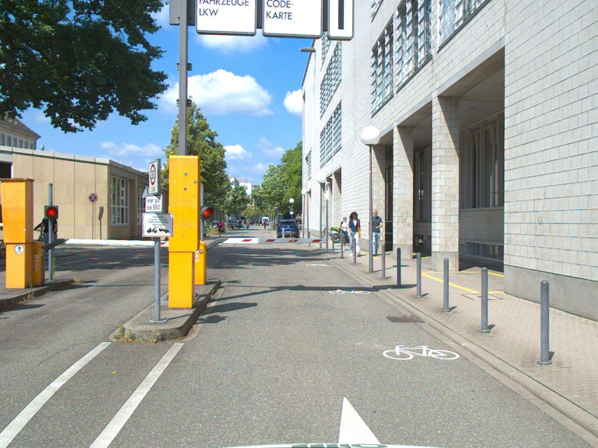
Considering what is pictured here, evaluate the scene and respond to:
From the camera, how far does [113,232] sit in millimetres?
39714

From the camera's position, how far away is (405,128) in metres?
22.4

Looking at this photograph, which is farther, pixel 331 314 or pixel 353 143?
pixel 353 143

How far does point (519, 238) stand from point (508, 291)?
1.09 m

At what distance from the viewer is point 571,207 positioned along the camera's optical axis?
9517mm

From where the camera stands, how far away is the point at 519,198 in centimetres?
1147

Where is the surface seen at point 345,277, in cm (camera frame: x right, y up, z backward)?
(124, -136, -1606)

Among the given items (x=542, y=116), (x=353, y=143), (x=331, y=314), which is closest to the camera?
(x=331, y=314)

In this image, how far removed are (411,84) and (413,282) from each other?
27.5ft

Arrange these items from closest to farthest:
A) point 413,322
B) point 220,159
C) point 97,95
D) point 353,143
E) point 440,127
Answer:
1. point 413,322
2. point 440,127
3. point 97,95
4. point 353,143
5. point 220,159

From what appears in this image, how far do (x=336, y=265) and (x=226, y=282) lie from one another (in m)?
6.79

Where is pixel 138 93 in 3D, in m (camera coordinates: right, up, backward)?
(-6.07, 4.73, -22.90)

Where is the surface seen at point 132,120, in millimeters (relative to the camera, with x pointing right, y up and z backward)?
(-6951, 4121, -25246)

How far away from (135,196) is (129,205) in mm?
789

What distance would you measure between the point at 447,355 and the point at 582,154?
14.0ft

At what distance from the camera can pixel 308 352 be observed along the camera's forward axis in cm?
699

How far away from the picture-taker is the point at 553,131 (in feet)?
33.2

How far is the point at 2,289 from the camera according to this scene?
13335 millimetres

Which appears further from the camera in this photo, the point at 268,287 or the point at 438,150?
the point at 438,150

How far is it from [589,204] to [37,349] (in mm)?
7800

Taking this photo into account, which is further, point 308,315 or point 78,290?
point 78,290

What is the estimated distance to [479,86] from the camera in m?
15.9

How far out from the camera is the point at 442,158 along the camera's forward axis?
55.7ft
